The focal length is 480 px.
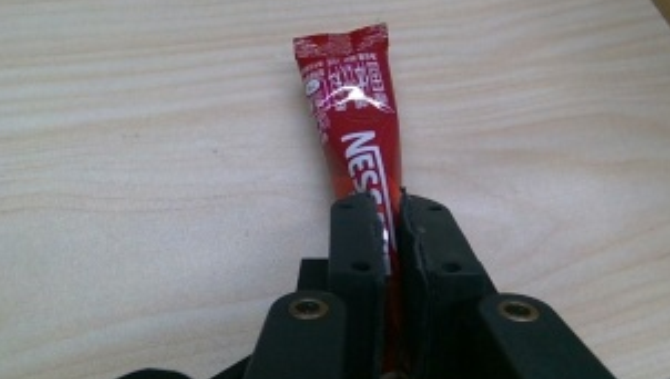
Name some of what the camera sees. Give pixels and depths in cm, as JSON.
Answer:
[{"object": "red Nescafe sachet", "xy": [351, 89], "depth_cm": 11.7}]

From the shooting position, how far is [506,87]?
0.496 ft

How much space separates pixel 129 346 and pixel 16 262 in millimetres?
38

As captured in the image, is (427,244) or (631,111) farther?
(631,111)

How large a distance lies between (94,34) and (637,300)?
17.7 centimetres

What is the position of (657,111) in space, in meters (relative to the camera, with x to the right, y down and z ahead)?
(0.101, -0.024, 0.148)

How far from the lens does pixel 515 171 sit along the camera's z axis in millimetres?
136

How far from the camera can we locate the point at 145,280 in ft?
0.388

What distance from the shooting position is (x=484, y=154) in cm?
13.9

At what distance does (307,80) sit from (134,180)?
0.179 feet

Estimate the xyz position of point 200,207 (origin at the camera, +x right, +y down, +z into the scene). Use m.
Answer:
(-0.035, 0.005, 0.128)

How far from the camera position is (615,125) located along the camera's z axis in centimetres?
14.5

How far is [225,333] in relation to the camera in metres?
0.112

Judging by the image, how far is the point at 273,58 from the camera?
15.5 centimetres

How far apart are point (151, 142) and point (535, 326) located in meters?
0.112

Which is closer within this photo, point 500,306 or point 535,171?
point 500,306

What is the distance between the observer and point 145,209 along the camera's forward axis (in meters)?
0.128

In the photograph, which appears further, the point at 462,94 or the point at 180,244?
the point at 462,94
